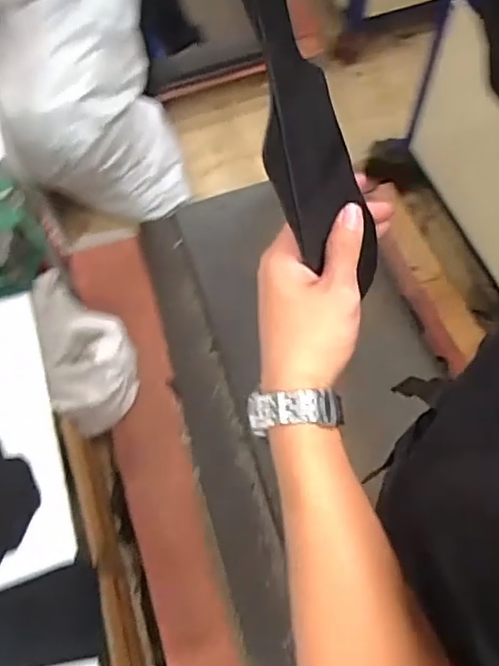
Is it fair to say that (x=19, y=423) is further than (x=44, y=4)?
No

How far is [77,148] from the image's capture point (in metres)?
1.435

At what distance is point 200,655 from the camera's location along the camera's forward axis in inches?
54.86

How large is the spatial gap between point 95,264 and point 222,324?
42.9cm

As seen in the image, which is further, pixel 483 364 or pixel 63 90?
pixel 63 90

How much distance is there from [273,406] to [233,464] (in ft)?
3.794

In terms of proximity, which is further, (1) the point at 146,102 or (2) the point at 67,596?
(1) the point at 146,102

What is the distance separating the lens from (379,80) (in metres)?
2.272

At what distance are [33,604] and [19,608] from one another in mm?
19

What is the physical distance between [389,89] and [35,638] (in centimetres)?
218.5

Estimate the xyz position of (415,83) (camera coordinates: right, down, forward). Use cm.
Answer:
(64.9, -97.9, 231.3)

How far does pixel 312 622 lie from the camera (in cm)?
33.2

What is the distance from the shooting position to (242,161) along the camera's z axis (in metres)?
1.968

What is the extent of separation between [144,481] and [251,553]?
12.63 inches

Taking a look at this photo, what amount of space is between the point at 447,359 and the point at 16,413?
3.545 feet

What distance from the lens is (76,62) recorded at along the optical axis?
1.279 m

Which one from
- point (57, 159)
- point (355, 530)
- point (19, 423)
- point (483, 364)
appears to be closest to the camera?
point (355, 530)

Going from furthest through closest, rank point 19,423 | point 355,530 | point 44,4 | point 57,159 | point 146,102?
point 146,102
point 57,159
point 44,4
point 19,423
point 355,530

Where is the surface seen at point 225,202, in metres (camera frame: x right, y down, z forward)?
(-0.067, -0.365, 1.641)

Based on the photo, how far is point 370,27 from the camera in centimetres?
211.5

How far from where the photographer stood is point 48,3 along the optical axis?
3.952ft

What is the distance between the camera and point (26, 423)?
2.858 ft

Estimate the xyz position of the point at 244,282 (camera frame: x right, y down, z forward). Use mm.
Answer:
(-16, -138, 1597)
